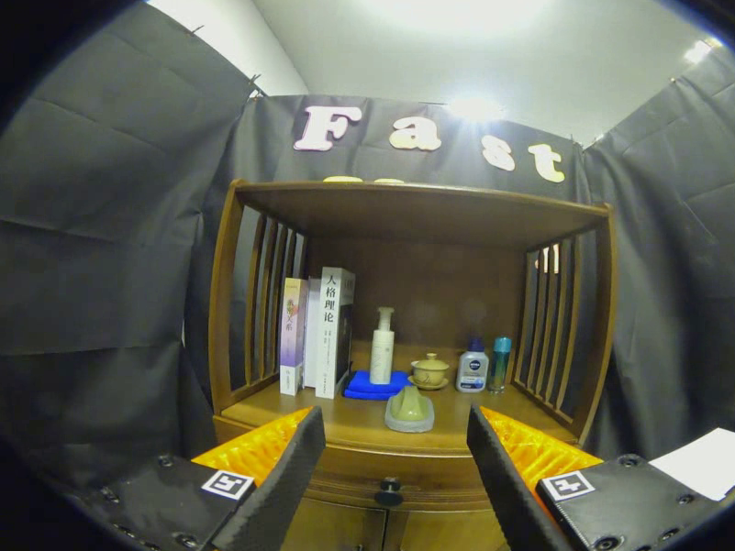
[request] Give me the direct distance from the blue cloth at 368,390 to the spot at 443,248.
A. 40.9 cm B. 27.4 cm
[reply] A.
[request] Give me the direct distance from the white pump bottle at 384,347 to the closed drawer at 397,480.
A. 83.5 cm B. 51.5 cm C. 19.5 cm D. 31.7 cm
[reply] D.
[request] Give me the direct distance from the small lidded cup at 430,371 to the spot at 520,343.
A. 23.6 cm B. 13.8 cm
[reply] A.
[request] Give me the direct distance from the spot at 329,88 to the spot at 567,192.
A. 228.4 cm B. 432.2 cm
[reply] A.
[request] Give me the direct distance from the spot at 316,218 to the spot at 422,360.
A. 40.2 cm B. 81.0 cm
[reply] A.
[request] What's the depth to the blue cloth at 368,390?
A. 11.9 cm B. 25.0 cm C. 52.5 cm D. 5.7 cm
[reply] C.
